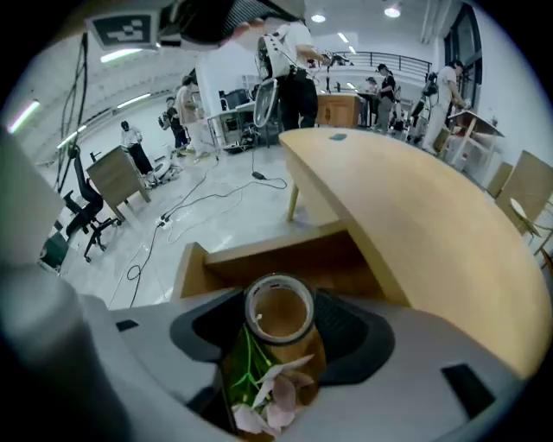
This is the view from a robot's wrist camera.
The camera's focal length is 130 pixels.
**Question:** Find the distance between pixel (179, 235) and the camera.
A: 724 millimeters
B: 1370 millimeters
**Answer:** A

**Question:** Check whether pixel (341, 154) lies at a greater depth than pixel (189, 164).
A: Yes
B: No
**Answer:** B

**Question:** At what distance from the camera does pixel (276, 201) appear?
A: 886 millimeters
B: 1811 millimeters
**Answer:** A

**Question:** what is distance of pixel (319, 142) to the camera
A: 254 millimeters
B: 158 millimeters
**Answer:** A

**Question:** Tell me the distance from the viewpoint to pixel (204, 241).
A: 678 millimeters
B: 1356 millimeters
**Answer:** A

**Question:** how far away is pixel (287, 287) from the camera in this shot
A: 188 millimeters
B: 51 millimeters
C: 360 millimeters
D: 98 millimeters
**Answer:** D

